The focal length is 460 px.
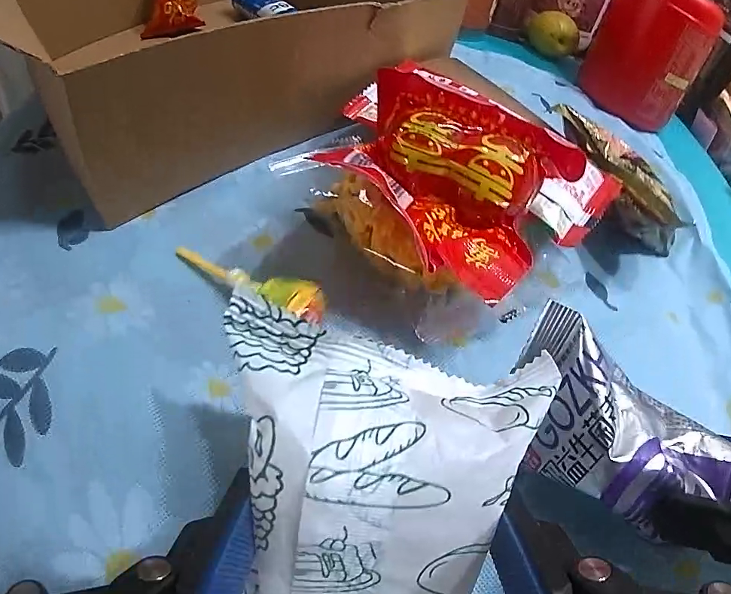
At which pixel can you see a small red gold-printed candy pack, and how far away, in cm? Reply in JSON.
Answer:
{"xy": [175, 0], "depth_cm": 28.4}

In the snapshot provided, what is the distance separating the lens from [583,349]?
0.411ft

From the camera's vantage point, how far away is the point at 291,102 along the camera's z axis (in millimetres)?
214

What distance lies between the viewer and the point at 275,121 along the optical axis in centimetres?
21.9

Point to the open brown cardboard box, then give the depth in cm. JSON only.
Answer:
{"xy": [250, 98], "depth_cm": 19.4}

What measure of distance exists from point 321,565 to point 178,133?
0.580ft

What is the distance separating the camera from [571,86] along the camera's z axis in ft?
1.218

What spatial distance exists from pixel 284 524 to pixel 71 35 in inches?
15.44

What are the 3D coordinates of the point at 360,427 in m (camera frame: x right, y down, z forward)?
(-0.001, 0.026, 0.091)

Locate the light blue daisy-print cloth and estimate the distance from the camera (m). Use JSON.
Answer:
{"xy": [17, 330], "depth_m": 0.147}

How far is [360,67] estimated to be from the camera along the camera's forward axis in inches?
8.83

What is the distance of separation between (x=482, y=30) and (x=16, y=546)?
50.4 cm

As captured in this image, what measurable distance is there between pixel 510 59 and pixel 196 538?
0.420 metres

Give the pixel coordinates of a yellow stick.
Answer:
(288, 296)

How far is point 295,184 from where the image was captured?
22.7cm

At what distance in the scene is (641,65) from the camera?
1.014 feet

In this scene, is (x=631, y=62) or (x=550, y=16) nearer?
(x=631, y=62)

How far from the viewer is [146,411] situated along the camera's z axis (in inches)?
5.67

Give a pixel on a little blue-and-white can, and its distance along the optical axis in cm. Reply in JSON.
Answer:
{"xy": [262, 2], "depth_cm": 30.2}

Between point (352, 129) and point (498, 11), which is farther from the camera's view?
point (498, 11)

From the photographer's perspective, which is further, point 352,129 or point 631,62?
point 631,62

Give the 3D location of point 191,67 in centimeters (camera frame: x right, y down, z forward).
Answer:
(-6.8, -9.4, 15.9)
